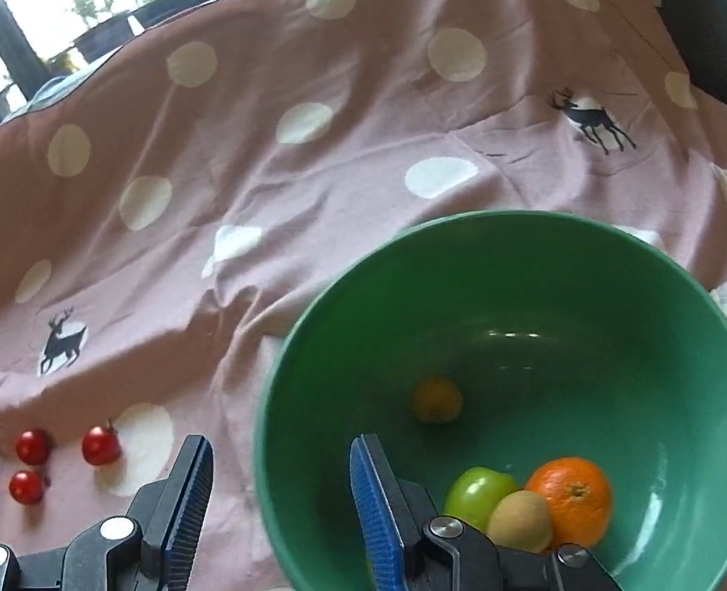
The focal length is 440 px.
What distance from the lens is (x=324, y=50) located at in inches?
18.40

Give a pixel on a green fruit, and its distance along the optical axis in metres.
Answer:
(480, 494), 0.161 metres

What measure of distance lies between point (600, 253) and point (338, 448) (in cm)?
15.8

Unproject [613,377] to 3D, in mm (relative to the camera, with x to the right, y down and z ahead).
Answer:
(133, 39, 199)

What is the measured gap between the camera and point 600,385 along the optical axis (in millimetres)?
202

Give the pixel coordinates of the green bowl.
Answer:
[287,387]

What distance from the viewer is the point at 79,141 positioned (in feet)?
1.480

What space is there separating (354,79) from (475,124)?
5.82 inches

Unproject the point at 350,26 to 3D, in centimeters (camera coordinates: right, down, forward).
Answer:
(-0.2, -32.9, 46.2)

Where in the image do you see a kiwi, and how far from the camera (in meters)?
[521,521], 0.136 meters

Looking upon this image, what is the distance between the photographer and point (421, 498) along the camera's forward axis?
0.088 metres

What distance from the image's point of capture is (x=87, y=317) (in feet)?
1.183

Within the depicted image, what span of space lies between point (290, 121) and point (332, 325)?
0.339 m

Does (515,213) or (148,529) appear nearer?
(148,529)

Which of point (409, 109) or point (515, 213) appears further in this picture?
point (409, 109)

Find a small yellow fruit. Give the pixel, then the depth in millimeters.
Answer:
(437, 399), 210 millimeters

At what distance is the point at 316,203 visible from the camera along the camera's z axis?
38.3 centimetres

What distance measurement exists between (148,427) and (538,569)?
267 millimetres

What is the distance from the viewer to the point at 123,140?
45.8cm

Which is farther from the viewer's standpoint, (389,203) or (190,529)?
(389,203)

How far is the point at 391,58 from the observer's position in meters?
0.459
